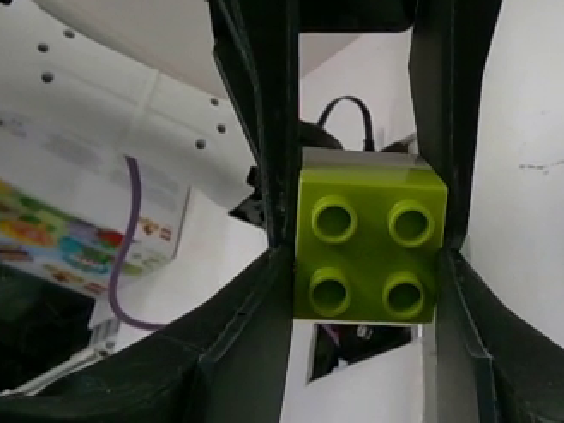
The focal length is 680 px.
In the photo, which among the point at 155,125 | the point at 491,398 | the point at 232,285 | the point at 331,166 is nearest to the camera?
the point at 491,398

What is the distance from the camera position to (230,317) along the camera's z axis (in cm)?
10.3

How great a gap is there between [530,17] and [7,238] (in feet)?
2.186

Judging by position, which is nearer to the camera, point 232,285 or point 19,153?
point 232,285

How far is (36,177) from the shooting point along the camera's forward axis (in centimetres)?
80.7

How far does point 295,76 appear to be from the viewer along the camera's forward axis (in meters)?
0.149

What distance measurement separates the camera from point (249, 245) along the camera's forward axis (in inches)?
29.93

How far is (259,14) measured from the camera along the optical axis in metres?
0.144

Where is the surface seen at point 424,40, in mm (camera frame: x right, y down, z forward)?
(37, -45, 171)

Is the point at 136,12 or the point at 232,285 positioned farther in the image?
the point at 136,12

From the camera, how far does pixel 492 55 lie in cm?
58.1

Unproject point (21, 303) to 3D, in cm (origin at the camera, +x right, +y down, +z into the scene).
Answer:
(-107.5, 38.2, 304.0)

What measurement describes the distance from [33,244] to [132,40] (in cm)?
28.5

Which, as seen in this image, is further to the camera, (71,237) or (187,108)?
(71,237)

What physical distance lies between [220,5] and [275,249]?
2.98 inches

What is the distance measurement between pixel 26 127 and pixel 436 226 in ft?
2.474

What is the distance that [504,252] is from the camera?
1.550 feet

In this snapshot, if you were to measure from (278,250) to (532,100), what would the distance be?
438mm

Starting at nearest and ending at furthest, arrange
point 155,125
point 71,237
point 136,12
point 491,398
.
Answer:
point 491,398 < point 155,125 < point 136,12 < point 71,237

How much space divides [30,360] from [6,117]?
2399mm

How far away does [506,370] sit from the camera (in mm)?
78

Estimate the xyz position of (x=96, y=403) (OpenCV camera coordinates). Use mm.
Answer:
(-17, 18, 69)

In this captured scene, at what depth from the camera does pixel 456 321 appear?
0.326 feet
